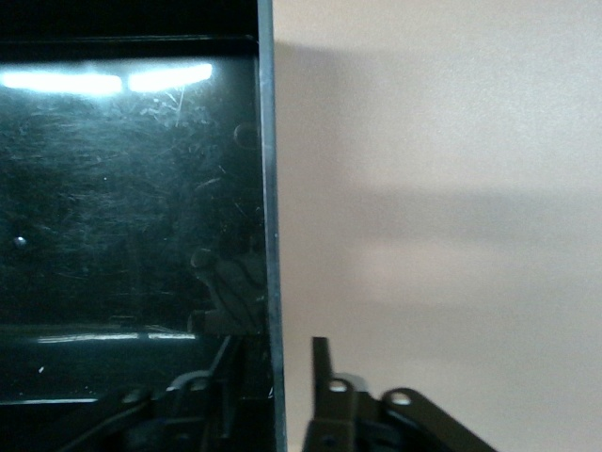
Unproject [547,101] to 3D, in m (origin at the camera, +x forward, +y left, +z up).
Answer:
(0.190, -0.129, 0.066)

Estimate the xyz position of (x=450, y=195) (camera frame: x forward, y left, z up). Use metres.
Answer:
(0.200, -0.081, 0.018)

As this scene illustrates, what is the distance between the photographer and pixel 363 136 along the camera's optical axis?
0.634ft

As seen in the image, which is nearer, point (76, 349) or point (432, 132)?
point (432, 132)

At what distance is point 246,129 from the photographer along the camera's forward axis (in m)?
0.190

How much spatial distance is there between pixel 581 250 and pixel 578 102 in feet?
0.270

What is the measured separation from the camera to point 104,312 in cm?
21.1

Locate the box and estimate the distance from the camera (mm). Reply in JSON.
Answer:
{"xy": [133, 188], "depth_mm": 197}

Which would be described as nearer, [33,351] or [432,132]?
[432,132]

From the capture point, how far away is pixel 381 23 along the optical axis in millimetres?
182

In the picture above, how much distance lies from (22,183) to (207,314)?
0.124 m

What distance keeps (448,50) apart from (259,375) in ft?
0.680

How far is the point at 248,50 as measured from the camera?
0.597 ft

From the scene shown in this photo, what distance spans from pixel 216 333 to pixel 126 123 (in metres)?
0.126

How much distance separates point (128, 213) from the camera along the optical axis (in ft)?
0.655

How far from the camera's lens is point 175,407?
0.354 ft

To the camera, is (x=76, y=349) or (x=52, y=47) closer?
(x=52, y=47)

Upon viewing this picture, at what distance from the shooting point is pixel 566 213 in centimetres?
20.2
